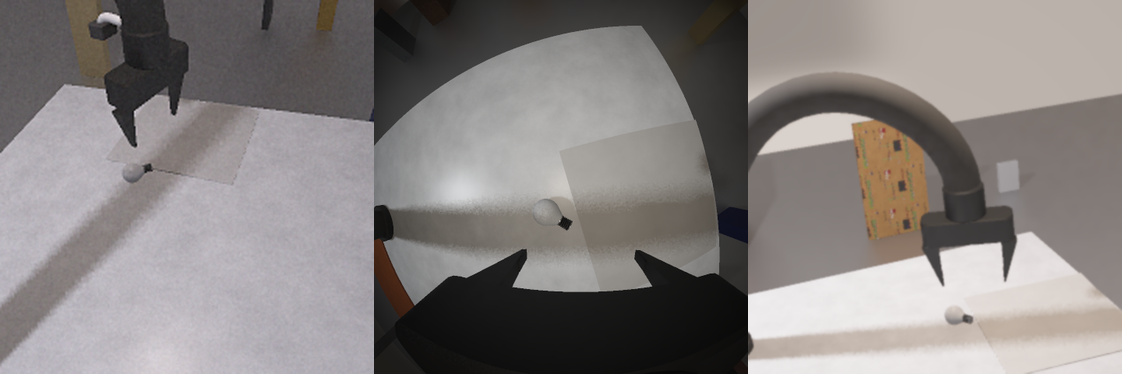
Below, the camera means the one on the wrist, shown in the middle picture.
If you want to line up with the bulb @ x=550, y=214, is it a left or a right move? Pretty sure it's left.
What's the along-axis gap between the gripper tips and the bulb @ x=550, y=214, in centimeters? Something like 6.6 centimeters.
